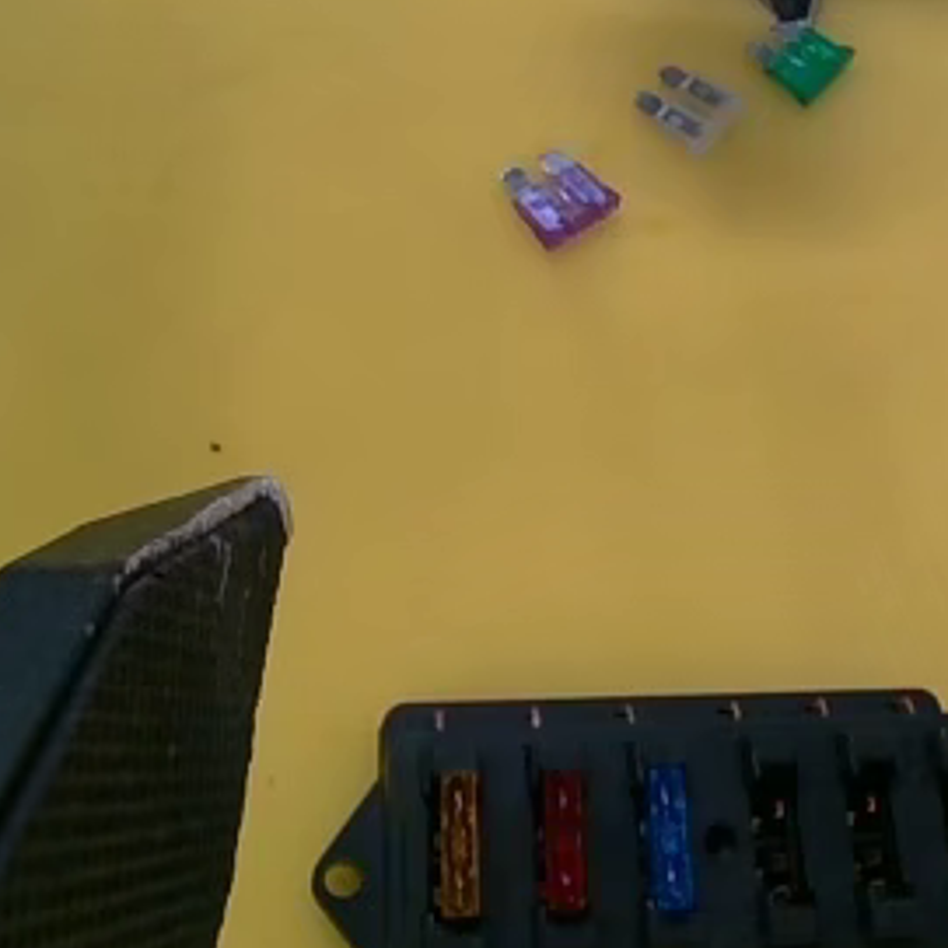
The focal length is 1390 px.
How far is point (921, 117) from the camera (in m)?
0.309
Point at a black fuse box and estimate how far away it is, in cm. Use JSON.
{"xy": [571, 869], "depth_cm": 19.1}
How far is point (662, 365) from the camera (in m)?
0.266
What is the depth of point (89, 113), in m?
0.261
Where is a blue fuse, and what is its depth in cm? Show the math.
Location: (666, 781)
Endpoints: (664, 767), (674, 914)
Span in pixels = √((674 − 664)² + (914 − 767)²) = 147 px
Real span ≈ 2.0 cm
Depth = focal length × real span ÷ span in pixels = 1390 × 2.0 ÷ 147 = 18.9 cm
